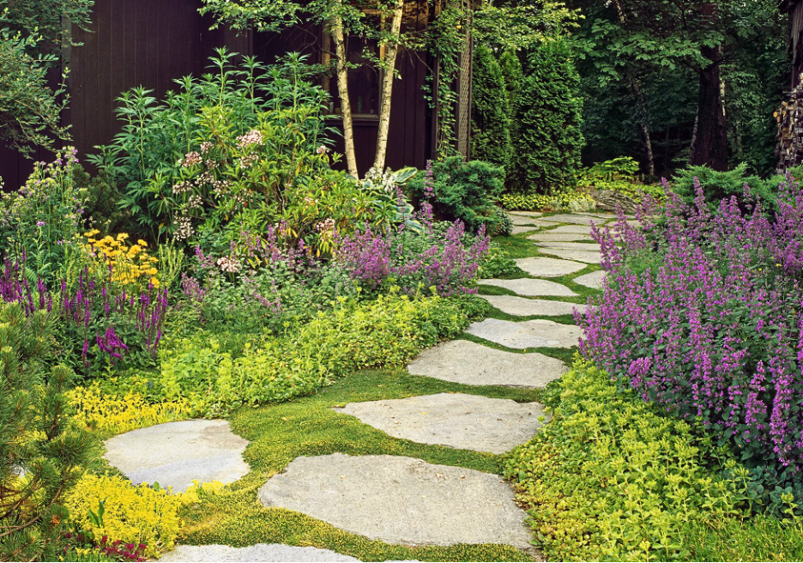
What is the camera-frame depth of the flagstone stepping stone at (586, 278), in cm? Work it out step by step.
Edge pixels: (573, 281), (605, 272)
Real size across the view ≈ 28.3 cm
Size in the image = √((605 - 573)² + (281 - 272)²) = 33 px
Focal length ≈ 770 px
Distance = focal length · real size / size in the image = 770 · 28.3 / 33 = 660.3 cm
